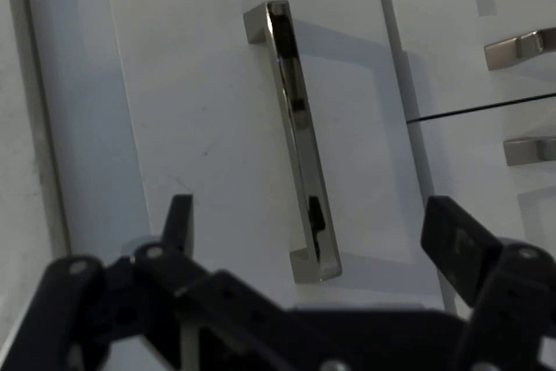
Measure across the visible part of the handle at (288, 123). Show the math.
True size ~ 13.9 cm
Endpoints: (264, 2), (319, 280)
Size in pixels = sqrt((319 - 264)**2 + (280 - 2)**2) = 283 px
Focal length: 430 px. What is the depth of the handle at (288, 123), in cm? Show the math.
Depth = focal length * true size / size in pixels = 430 * 13.9 / 283 = 21.1 cm
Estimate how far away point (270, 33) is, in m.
0.209
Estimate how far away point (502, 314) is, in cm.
8.5
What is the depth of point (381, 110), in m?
0.249
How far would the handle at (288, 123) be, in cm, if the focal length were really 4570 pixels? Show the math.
Depth = focal length * true size / size in pixels = 4570 * 13.9 / 283 = 224.5 cm
